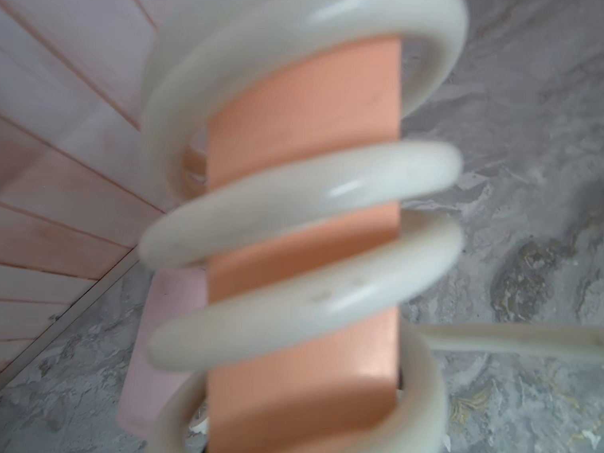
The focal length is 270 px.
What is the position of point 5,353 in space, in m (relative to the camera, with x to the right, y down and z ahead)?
(-0.347, 0.139, 0.304)

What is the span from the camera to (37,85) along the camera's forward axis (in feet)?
0.637

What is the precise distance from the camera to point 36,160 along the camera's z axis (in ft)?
0.720

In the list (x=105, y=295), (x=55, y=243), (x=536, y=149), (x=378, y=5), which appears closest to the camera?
(x=378, y=5)

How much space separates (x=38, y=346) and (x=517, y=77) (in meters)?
0.675

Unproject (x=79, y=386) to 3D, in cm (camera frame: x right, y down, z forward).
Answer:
(-27.9, 18.8, 32.7)

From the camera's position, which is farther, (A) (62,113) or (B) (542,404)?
(B) (542,404)

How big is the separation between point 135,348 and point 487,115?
0.486 metres

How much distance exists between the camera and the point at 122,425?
0.910ft

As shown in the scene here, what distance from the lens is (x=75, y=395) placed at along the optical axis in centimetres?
32.5

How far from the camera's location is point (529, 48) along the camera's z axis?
0.339 meters

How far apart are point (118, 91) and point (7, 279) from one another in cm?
20.6

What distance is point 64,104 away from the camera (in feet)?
0.692

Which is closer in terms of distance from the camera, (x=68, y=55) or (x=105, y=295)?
(x=68, y=55)

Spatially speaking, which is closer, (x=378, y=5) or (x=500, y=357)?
(x=378, y=5)

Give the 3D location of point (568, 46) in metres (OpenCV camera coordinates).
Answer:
(0.322, -0.204, 0.331)

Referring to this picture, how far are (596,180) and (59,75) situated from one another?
1.650 feet

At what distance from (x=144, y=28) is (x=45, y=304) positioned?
11.93 inches

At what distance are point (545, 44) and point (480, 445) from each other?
430mm

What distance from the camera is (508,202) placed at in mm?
296

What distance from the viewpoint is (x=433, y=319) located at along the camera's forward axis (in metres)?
0.278

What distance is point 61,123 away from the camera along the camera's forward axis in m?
0.217

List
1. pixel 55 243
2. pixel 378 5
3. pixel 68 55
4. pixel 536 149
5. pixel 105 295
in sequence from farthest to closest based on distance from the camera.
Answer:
pixel 105 295 → pixel 536 149 → pixel 55 243 → pixel 68 55 → pixel 378 5
